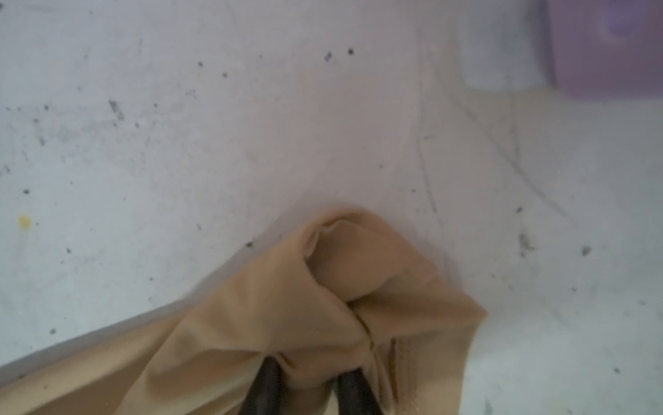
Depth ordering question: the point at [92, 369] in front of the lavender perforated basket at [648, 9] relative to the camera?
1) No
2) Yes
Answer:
1)
